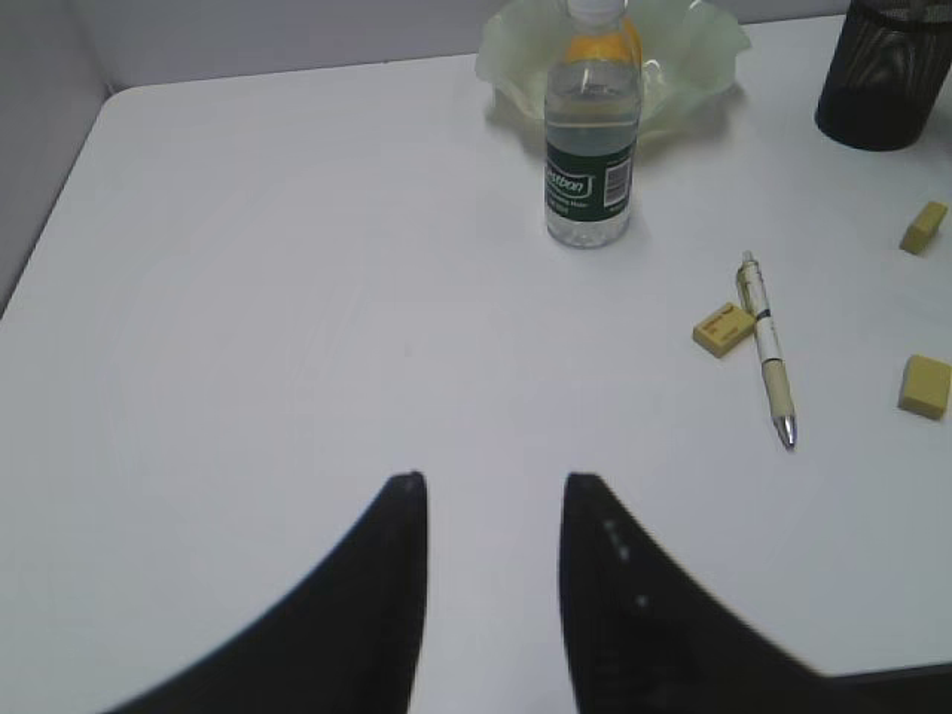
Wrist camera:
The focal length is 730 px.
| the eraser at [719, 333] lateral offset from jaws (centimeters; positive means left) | -14 |
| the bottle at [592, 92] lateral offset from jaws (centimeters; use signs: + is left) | -6 |
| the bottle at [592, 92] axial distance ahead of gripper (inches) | 14 |
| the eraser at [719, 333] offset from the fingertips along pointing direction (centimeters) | 30 |
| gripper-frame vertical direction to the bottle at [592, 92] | up |
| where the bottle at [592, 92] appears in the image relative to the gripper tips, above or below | above |
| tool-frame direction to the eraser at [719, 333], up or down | down |
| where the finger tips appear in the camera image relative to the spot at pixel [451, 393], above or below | below |
